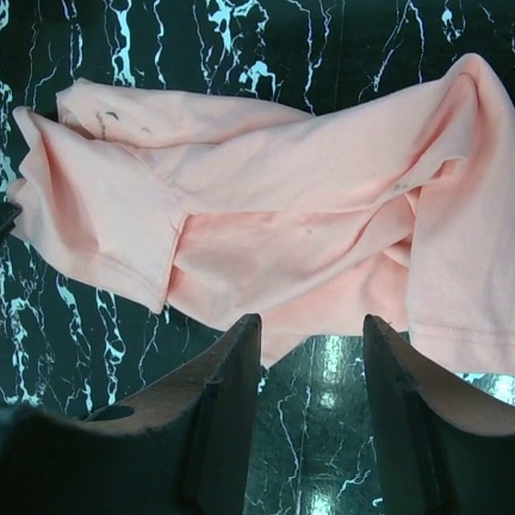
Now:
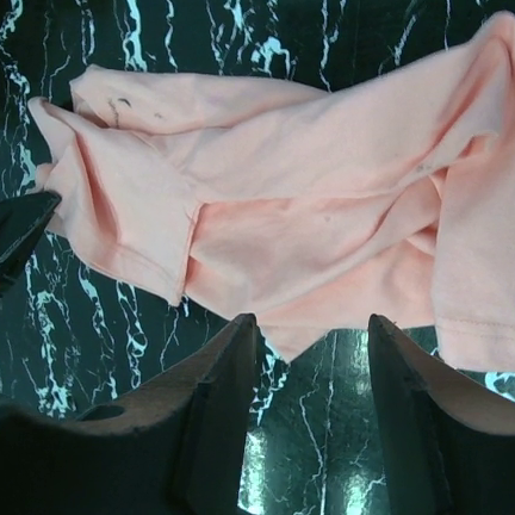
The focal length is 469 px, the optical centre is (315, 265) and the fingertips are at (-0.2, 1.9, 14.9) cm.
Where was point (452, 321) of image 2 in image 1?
[425, 326]
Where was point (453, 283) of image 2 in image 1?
[426, 291]
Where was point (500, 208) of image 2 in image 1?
[467, 224]
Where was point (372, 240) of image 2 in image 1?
[352, 251]
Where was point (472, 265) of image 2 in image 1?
[443, 275]
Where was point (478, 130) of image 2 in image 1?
[449, 154]
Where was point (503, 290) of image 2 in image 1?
[470, 298]
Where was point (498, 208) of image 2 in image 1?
[466, 224]
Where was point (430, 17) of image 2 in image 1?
[406, 51]
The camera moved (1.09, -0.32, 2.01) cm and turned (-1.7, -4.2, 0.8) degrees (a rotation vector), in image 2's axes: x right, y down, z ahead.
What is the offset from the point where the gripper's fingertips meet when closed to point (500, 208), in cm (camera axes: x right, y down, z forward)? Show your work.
Same point in image 1: (467, 224)
Lens distortion: small
Without the rotation = (467, 224) rotated by (1.7, 4.2, -0.8) degrees = (506, 206)
Parallax in x = 506 - 500 = 6 px, too small to triangulate
Depth ≈ 22.5 cm
Right of the camera = (x - centre x) · depth / focal length = (500 - 315) · 22.5 / 469 = 8.9 cm
Down from the camera = (y - centre y) · depth / focal length = (208 - 265) · 22.5 / 469 = -2.7 cm
From the fingertips = (right, down, depth) - fingertips = (8.9, -2.7, 22.5) - (-0.2, 1.9, 14.9) = (9.1, -4.6, 7.6) cm
Would closing now pinch that exact spot? no
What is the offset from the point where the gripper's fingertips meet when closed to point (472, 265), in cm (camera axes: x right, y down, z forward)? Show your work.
Same point in image 1: (443, 275)
Lens distortion: small
Without the rotation = (443, 275) rotated by (1.7, 4.2, -0.8) degrees = (481, 259)
Parallax in x = 481 - 472 = 9 px, too small to triangulate
Depth ≈ 23.8 cm
Right of the camera = (x - centre x) · depth / focal length = (472 - 315) · 23.8 / 469 = 8.0 cm
Down from the camera = (y - centre y) · depth / focal length = (265 - 265) · 23.8 / 469 = 0.0 cm
From the fingertips = (right, down, depth) - fingertips = (8.0, 0.0, 23.8) - (-0.2, 1.9, 14.9) = (8.2, -1.9, 8.9) cm
Would closing now pinch that exact spot? no
